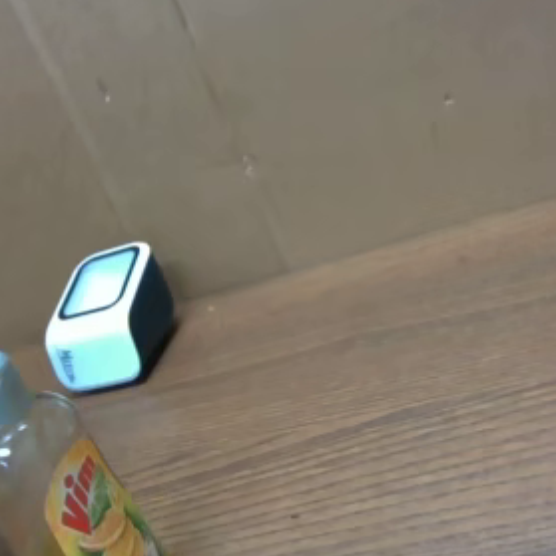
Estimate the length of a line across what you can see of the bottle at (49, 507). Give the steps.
Actual span ≈ 5.3 cm
Edge pixels: (2, 538), (108, 471)
Span in the image = sqrt((108 - 2)^2 + (538 - 471)^2) = 125 px
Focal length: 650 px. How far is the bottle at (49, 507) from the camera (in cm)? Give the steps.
Depth = focal length * actual span / span in the image = 650 * 5.3 / 125 = 27.6 cm
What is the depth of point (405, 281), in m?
0.551
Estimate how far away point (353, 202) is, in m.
0.619
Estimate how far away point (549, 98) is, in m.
0.548
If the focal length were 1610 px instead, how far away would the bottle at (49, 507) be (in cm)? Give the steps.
Depth = focal length * actual span / span in the image = 1610 * 5.3 / 125 = 68.3 cm
